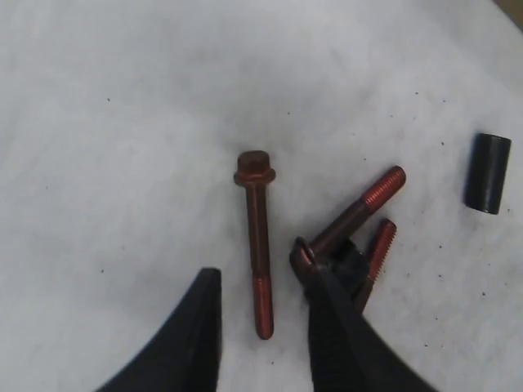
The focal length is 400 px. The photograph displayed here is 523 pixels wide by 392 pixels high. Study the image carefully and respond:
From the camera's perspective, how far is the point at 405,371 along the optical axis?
0.250 feet

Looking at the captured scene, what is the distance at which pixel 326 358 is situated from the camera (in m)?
0.095

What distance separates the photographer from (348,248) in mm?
212

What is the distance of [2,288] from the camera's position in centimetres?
17.4

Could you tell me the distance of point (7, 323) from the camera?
0.579ft

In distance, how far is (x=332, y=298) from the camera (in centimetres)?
9.9

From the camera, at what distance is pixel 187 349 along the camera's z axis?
7.9 cm

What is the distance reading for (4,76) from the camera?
16.1 cm
